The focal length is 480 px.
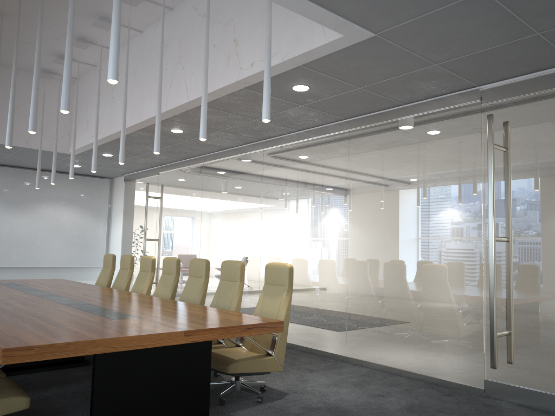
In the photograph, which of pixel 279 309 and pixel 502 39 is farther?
pixel 279 309

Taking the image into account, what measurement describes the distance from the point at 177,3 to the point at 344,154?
3220mm

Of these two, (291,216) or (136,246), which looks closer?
(291,216)

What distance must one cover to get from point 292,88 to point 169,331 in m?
3.33

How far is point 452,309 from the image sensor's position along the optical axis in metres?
5.65

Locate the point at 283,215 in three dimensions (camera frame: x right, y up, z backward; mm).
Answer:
(95, -132, -8060)

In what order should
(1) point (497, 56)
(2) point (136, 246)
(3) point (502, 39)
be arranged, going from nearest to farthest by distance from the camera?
(3) point (502, 39) < (1) point (497, 56) < (2) point (136, 246)

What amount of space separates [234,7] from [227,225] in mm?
4487

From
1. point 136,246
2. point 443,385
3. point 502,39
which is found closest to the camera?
point 502,39

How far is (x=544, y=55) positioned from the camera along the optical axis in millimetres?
4683

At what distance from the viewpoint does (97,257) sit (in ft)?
43.8

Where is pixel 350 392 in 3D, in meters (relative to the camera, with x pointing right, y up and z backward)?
(0.81, -2.04, -5.29)

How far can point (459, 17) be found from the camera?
13.1 feet

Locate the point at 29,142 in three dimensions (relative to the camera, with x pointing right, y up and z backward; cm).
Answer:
(-495, 130, -959)

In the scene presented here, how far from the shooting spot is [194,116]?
7141 millimetres

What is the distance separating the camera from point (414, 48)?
4.60 m

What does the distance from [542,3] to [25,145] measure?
361 inches

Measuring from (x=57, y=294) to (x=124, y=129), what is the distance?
234 cm

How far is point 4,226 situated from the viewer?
11.9m

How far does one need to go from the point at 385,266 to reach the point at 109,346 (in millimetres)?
4028

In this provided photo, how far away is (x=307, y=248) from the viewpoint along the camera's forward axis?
298 inches

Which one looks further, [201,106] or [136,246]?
[136,246]

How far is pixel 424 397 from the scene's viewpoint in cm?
519
